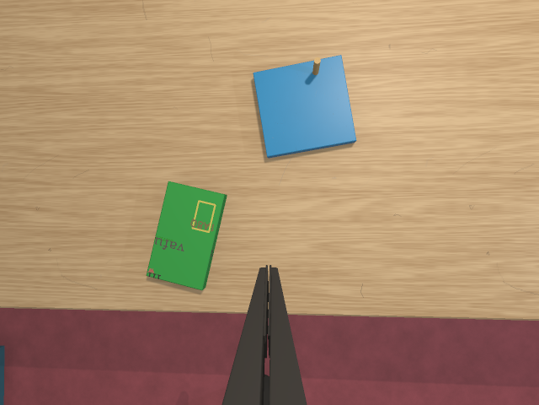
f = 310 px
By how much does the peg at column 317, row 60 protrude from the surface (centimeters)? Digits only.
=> 2.2
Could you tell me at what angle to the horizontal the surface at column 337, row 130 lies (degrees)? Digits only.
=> 0
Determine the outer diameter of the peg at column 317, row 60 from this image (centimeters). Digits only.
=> 0.5
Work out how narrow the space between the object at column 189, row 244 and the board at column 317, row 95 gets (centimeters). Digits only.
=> 5.0
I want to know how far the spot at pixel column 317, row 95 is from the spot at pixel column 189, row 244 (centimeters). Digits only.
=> 17.2
